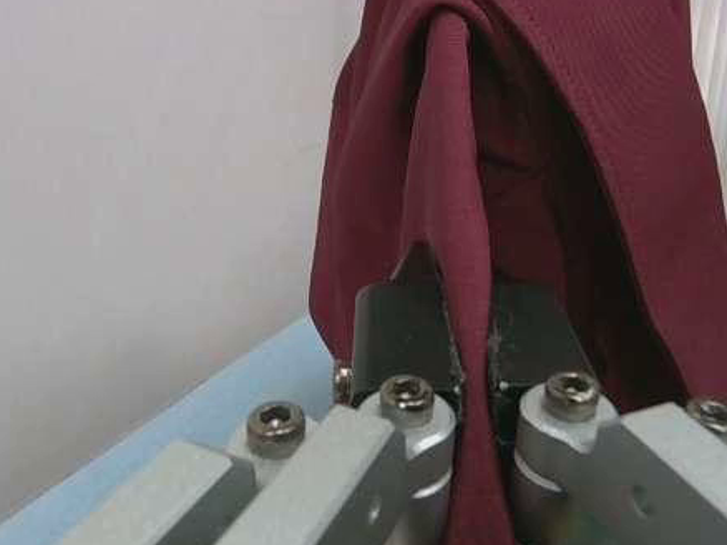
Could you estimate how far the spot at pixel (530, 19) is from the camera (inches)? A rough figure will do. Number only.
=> 7
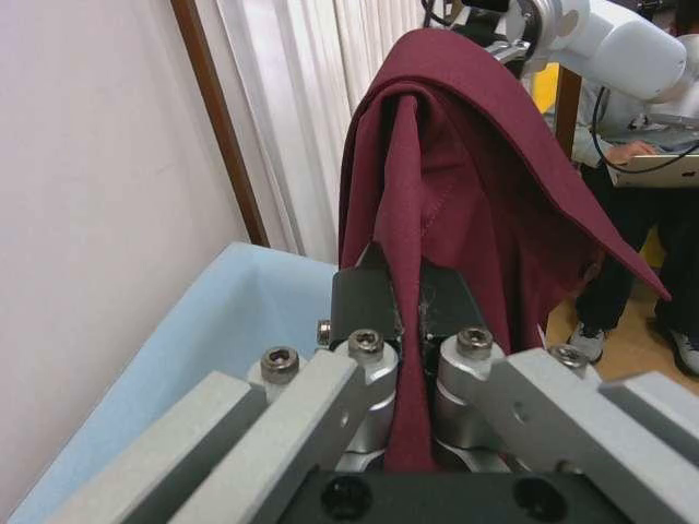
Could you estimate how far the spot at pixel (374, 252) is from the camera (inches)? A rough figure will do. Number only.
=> 7
